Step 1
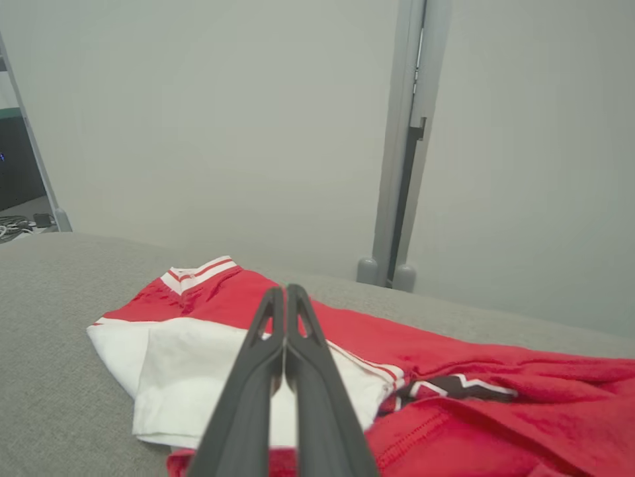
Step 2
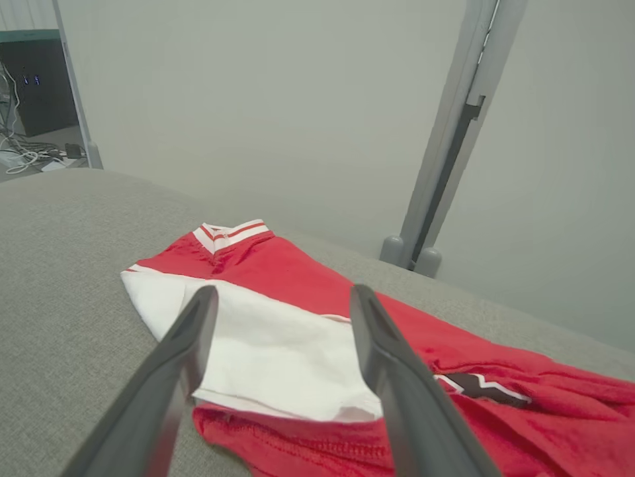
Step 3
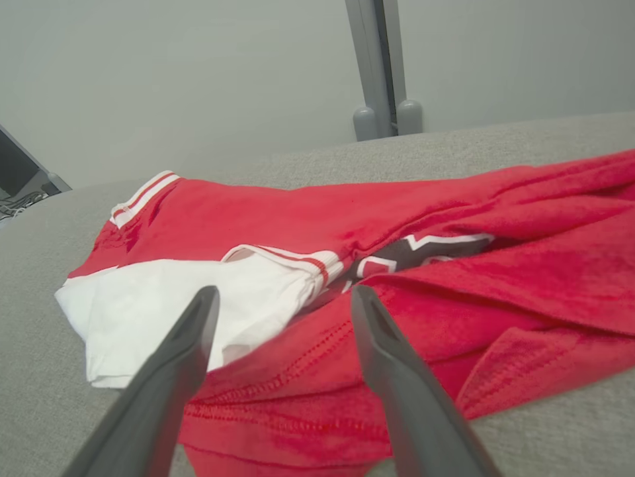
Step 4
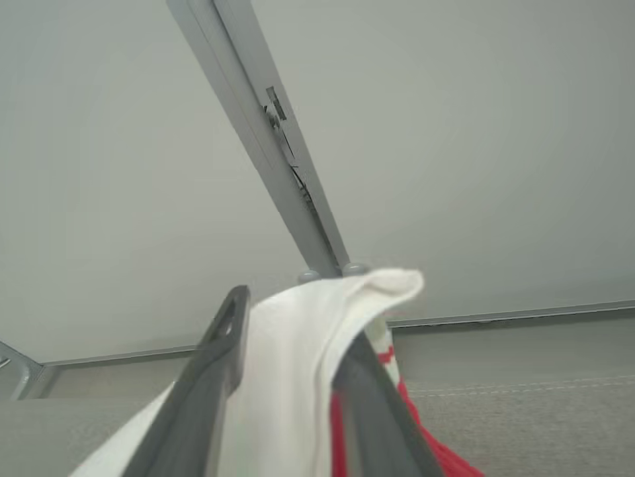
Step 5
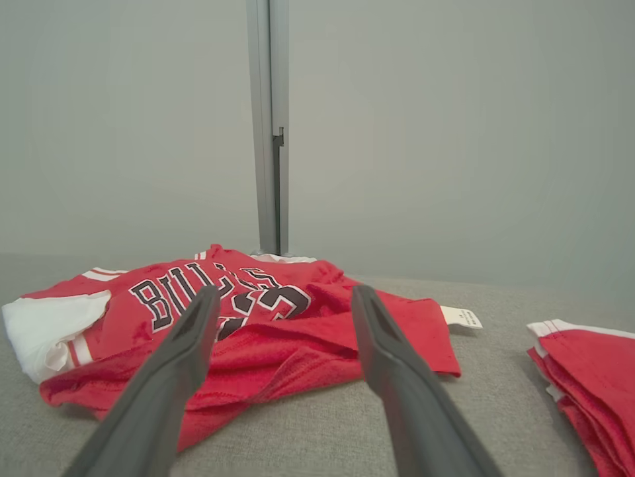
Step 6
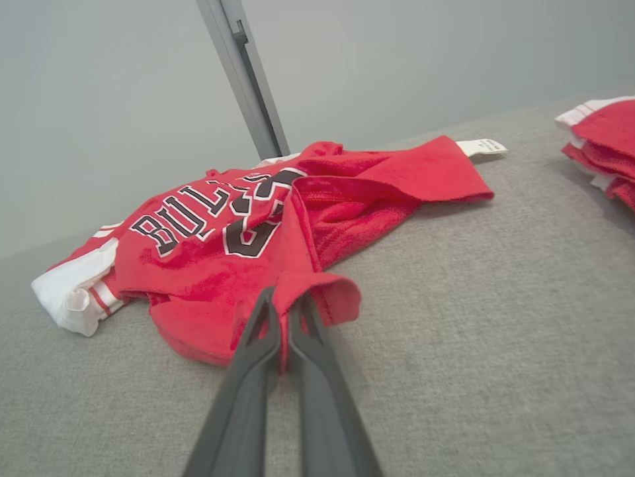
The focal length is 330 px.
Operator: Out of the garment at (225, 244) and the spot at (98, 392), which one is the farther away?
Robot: The garment at (225, 244).
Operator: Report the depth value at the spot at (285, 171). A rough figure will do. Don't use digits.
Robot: Twenty-five centimetres.
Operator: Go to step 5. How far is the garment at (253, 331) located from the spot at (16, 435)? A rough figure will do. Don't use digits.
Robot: Sixteen centimetres.
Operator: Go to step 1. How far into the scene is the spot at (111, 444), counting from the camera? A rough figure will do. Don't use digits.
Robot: Sixteen centimetres.
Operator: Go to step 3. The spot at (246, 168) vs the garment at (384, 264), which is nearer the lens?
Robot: The garment at (384, 264).
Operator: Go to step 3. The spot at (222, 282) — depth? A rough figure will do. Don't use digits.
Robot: Fifteen centimetres.
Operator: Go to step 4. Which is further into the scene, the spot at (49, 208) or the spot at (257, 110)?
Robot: The spot at (49, 208).
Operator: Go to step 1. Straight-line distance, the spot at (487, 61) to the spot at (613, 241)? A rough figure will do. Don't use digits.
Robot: Thirty-two centimetres.
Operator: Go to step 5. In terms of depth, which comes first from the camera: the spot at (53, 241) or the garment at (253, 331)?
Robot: The garment at (253, 331).
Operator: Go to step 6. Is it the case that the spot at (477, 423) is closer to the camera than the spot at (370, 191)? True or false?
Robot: True.
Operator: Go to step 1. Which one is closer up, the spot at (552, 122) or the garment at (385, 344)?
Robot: The garment at (385, 344).
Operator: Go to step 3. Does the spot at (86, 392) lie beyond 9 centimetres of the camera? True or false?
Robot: True.
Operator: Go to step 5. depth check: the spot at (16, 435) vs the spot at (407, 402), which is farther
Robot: The spot at (16, 435).
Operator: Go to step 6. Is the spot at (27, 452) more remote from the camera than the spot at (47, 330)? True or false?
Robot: False.
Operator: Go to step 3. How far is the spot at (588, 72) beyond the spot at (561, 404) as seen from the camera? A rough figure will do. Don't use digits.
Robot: Thirty-five centimetres.
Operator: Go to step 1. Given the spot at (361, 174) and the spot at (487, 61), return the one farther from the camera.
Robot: The spot at (361, 174).
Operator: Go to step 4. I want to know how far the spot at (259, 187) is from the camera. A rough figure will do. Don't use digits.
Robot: Forty-two centimetres.
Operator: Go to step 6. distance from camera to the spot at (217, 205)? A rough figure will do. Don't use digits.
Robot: Twenty-eight centimetres.
